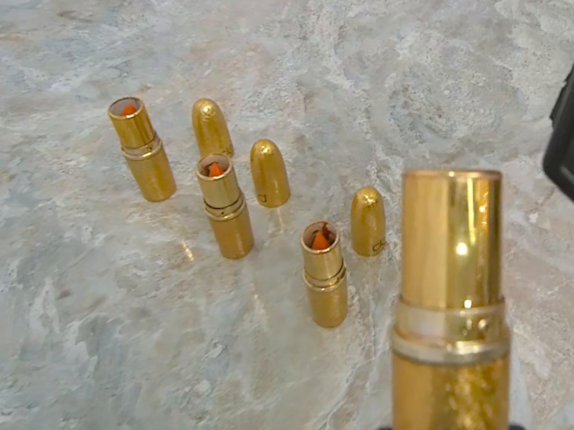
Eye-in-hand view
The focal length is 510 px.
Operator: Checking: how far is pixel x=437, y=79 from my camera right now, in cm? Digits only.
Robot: 37.7
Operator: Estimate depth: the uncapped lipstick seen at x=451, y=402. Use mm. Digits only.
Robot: 72
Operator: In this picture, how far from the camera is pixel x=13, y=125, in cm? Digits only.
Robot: 39.8
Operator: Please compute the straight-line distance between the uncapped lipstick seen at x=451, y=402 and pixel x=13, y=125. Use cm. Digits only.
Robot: 38.5
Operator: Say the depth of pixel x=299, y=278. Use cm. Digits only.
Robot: 29.1
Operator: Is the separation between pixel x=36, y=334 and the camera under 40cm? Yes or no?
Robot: Yes.
